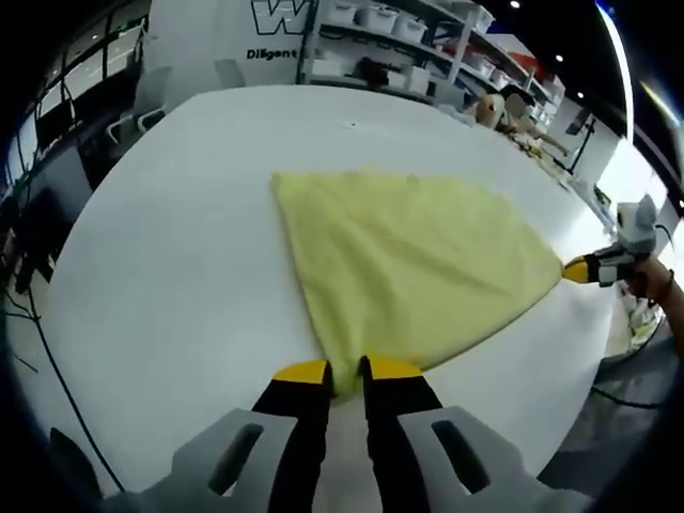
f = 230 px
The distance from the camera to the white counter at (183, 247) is 15.4 cm.
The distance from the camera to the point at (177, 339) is 10.9 cm.
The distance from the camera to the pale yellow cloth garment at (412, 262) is 17.7 cm.
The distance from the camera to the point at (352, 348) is 12.2 cm.
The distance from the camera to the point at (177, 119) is 37.2 cm.
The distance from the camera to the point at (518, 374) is 12.8 cm.
